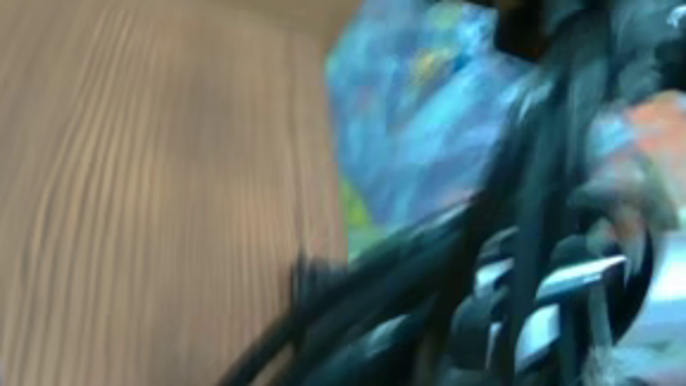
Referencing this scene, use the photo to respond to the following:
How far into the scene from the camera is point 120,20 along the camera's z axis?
2.536ft

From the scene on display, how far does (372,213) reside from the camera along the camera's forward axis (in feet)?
3.79

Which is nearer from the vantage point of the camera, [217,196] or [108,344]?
[108,344]

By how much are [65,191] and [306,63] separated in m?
0.39

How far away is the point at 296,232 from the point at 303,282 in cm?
7.4

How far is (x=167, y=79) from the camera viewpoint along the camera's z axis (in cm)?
73.9

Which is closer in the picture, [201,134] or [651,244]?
[651,244]

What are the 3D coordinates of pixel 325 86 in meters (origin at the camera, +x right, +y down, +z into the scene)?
(-0.021, -0.122, 0.881)

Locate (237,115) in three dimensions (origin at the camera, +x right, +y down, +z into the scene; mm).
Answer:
(-104, -76, 753)

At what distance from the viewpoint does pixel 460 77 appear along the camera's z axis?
1.01 metres

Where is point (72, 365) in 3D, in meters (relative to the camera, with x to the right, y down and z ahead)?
(-0.168, 0.106, 0.481)

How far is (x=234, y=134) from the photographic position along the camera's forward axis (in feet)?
2.40

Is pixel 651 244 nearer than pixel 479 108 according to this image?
Yes

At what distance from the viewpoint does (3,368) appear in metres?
0.46

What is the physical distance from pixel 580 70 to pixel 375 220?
1.02 metres

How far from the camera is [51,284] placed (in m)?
0.51

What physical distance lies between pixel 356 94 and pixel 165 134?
15.25 inches

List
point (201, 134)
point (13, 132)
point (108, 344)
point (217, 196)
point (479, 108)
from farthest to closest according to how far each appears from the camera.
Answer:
point (479, 108), point (201, 134), point (217, 196), point (13, 132), point (108, 344)

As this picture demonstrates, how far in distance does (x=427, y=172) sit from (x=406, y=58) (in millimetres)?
194

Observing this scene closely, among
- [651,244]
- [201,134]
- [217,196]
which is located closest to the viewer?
[651,244]

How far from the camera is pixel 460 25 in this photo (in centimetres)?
95.8

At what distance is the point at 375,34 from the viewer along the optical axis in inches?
37.79

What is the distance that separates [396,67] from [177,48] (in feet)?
1.04
